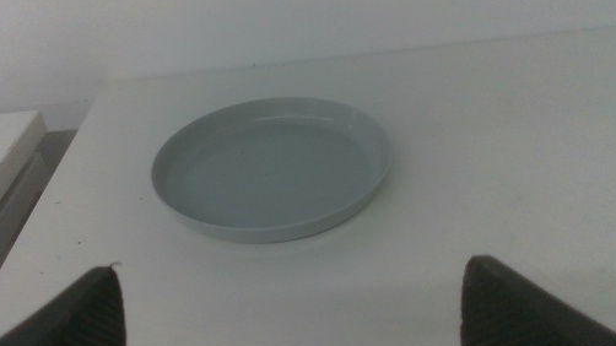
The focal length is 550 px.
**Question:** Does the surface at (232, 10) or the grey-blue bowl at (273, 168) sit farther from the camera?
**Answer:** the surface at (232, 10)

